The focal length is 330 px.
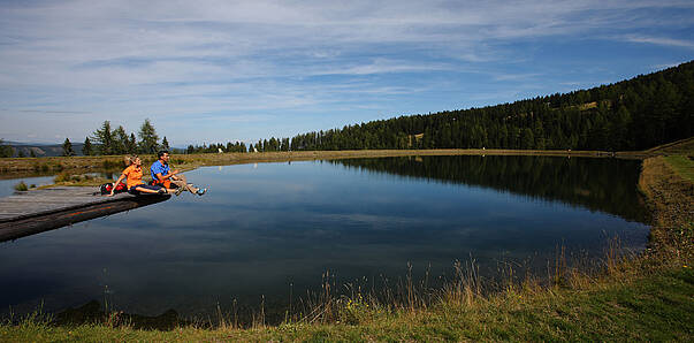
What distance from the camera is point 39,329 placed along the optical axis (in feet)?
21.5

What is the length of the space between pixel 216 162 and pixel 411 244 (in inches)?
2434

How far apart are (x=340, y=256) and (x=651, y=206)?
21628mm

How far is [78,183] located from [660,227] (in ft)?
122

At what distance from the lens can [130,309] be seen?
917 centimetres

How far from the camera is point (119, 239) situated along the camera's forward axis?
15.8 metres

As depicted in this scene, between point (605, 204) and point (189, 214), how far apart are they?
28492mm

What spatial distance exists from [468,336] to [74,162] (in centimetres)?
5968

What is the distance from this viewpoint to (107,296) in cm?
985

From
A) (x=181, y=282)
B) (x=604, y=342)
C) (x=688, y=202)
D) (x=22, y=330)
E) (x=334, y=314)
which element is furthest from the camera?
(x=688, y=202)

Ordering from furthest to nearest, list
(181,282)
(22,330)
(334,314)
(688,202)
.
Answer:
(688,202), (181,282), (334,314), (22,330)

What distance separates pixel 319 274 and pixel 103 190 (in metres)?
7.76

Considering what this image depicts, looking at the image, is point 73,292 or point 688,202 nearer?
point 73,292

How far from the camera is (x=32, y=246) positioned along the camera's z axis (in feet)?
47.5

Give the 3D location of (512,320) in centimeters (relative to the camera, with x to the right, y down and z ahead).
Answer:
(309, 278, 624)

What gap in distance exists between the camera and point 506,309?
6.95m

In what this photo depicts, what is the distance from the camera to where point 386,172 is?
51219mm

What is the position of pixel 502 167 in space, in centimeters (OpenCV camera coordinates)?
(2652, -69, 5716)

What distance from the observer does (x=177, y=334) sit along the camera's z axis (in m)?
6.81

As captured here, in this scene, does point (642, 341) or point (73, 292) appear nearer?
point (642, 341)

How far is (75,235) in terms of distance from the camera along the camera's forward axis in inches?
654

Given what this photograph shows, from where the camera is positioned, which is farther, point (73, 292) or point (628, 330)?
point (73, 292)

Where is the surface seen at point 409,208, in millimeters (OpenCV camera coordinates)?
(4283, 2578, 23078)
